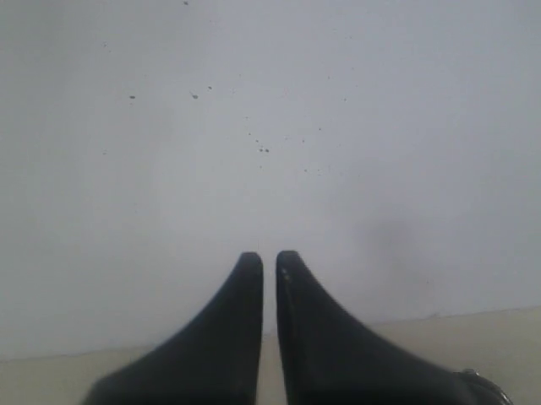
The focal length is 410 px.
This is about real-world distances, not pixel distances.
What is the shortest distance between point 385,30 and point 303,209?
0.880 ft

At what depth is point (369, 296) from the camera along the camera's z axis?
2.125 feet

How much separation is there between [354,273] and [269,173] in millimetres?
206

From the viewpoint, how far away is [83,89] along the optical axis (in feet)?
1.79

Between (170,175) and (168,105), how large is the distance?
9.7cm

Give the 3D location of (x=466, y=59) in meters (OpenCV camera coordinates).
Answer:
(0.269, -0.170, 0.574)

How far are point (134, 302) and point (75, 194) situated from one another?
17.8cm

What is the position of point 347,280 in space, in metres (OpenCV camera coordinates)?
(0.121, 0.149, 0.638)

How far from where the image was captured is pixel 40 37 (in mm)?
528

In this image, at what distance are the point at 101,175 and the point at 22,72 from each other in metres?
0.16

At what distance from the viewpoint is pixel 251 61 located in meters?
0.55

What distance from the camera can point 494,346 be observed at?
0.59 meters

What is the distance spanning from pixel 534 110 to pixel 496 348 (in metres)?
0.34

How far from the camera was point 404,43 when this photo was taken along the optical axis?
1.844ft

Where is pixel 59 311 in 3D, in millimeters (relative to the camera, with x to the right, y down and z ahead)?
(-301, 184, 604)

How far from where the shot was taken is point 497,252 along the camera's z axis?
65.4cm

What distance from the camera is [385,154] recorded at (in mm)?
598

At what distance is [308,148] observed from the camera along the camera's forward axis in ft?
1.93
